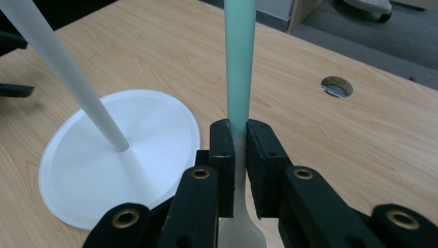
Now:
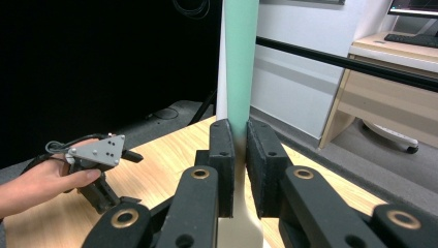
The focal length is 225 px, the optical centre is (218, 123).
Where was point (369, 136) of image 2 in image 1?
[342, 11]
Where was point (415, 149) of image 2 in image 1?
[388, 16]
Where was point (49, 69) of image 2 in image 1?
out of view
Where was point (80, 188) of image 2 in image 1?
out of view
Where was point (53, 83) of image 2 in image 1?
out of view
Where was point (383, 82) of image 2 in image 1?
out of view
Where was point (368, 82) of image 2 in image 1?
out of view
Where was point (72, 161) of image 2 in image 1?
out of view
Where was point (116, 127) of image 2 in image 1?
hidden
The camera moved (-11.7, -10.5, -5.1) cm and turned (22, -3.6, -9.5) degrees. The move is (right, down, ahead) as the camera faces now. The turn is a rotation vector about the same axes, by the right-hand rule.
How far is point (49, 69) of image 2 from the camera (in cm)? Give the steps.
Same point in image 1: out of view, so can't triangulate
Depth ≈ 119.4 cm
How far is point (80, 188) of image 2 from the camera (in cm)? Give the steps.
Same point in image 1: out of view, so can't triangulate
Depth ≈ 35.6 cm
